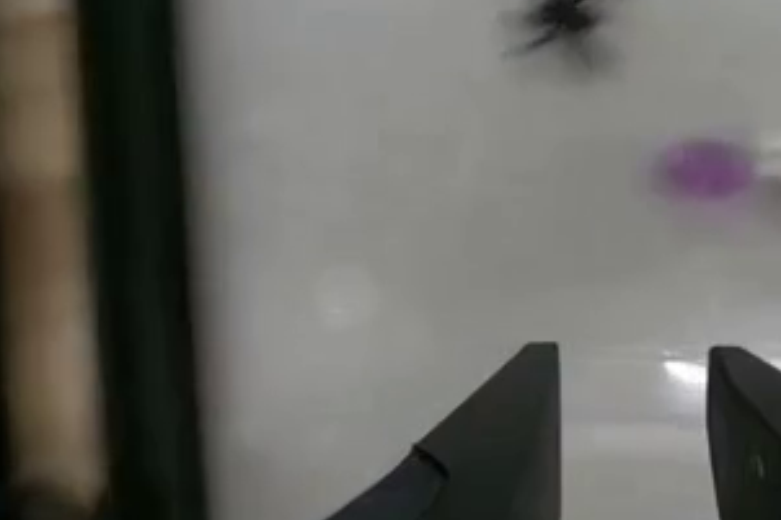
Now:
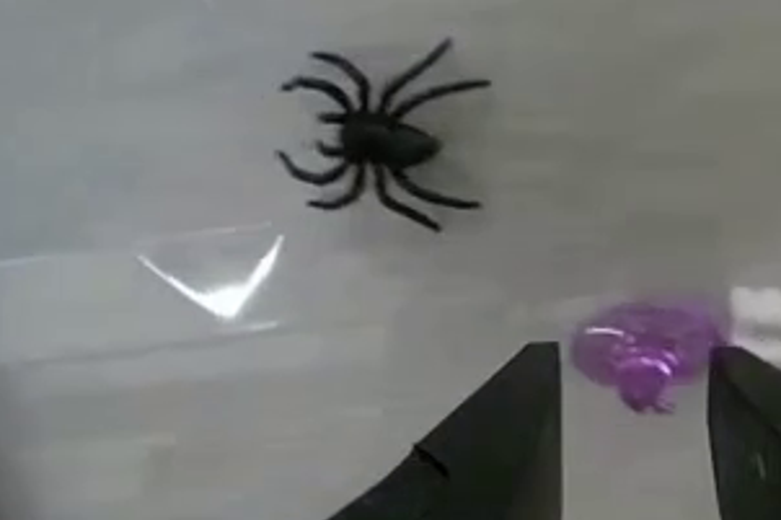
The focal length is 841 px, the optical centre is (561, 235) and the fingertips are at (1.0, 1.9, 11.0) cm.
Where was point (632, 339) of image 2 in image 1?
[693, 159]
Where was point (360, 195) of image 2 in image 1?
[542, 48]
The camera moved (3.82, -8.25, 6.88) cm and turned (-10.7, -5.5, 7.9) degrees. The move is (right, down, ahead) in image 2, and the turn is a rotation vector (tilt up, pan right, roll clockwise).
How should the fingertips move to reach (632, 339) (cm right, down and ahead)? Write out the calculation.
In image 1: (693, 159)
Lens distortion: small
Corrected for the turn = (693, 159) rotated by (10.7, 5.5, -7.9) degrees = (760, -31)
Parallax in y = -31 - 339 = -370 px
Pixels from centre = -31 - 235 = -266 px
Depth = (focal length * move down - pixels from centre * move ahead) / parallax = (841 * (-8.25) - (-266) * 6.88) / (-370) = (-6938.25 - (-1830.08)) / (-370) = -5108.17 / (-370) = 13.8 cm
Right of the camera = (x - centre x) * depth / focal length = (632 - 561) * 13.8 / 841 = 1.2 cm
Down from the camera = (y - centre y) * depth / focal length = (339 - 235) * 13.8 / 841 = 1.7 cm
Offset = (right, down, depth) - fingertips = (1.2, 1.7, 13.8) - (1.0, 1.9, 11.0) = (0.2, -0.2, 2.8) cm
If I closed now, would that point be between the fingertips? no
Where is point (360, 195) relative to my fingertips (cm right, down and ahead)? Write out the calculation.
In image 1: (542, 48)
Lens distortion: small
Corrected for the turn = (542, 48) rotated by (10.7, 5.5, -7.9) degrees = (586, -127)
Parallax in y = -127 - 195 = -322 px
Pixels from centre = -127 - 235 = -362 px
Depth = (focal length * move down - pixels from centre * move ahead) / parallax = (841 * (-8.25) - (-362) * 6.88) / (-322) = (-6938.25 - (-2490.56)) / (-322) = -4447.69 / (-322) = 13.8 cm
Right of the camera = (x - centre x) * depth / focal length = (360 - 561) * 13.8 / 841 = -3.3 cm
Down from the camera = (y - centre y) * depth / focal length = (195 - 235) * 13.8 / 841 = -0.7 cm
Offset = (right, down, depth) - fingertips = (-3.3, -0.7, 13.8) - (1.0, 1.9, 11.0) = (-4.3, -2.6, 2.8) cm
If I closed now, would that point be between the fingertips? no
